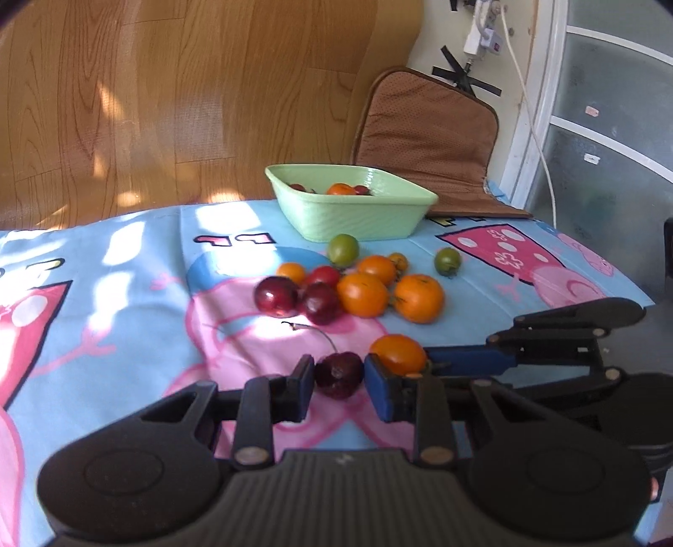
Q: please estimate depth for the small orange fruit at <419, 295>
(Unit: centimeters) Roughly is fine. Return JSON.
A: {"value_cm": 21}
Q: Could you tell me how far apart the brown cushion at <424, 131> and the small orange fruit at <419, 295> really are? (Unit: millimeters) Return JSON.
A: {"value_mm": 428}
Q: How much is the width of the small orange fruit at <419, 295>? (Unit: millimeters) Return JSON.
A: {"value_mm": 37}
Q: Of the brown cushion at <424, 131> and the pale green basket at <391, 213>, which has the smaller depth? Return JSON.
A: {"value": "pale green basket"}
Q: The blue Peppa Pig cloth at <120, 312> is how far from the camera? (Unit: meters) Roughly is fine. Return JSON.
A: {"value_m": 0.18}
